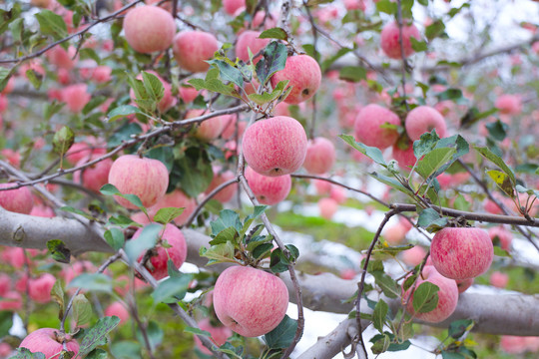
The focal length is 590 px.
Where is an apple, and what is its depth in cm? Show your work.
Location: (250, 300)
Opposite edges: (215, 286), (284, 313)
Apparent size = √((284 − 215)² + (313 − 286)²) = 74 px
Physical size ≈ 8.2 cm
Distance from the camera = focal length × physical size ÷ apparent size = 590 × 8.2 ÷ 74 = 65.4 cm
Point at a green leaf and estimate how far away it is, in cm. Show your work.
Location: (365, 150)
Opposite edges: (339, 135), (386, 164)
Apparent size = √((386 − 339)² + (164 − 135)²) = 55 px
Physical size ≈ 6.2 cm
Distance from the camera = focal length × physical size ÷ apparent size = 590 × 6.2 ÷ 55 = 66.5 cm
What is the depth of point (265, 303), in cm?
63.9
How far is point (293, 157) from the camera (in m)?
0.691
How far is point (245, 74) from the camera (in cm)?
69.7
